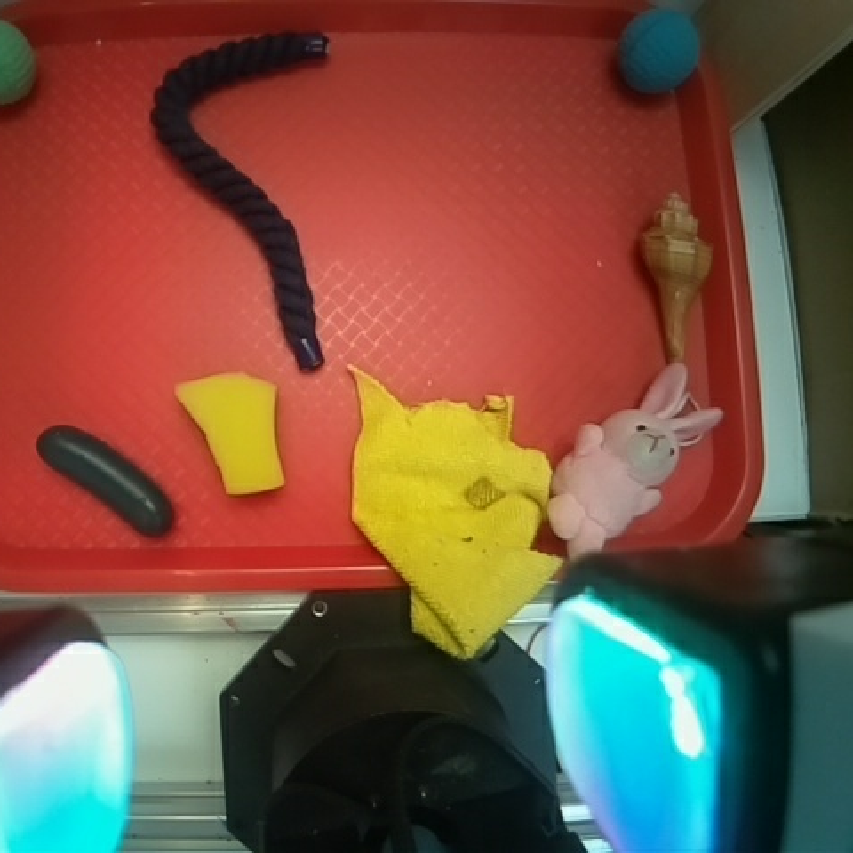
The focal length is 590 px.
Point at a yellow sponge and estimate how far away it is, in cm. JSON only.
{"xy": [233, 432], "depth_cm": 25.6}
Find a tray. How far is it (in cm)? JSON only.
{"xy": [514, 214], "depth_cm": 28.7}
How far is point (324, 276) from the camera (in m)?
0.282
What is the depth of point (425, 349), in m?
0.281
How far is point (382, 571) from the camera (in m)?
0.260
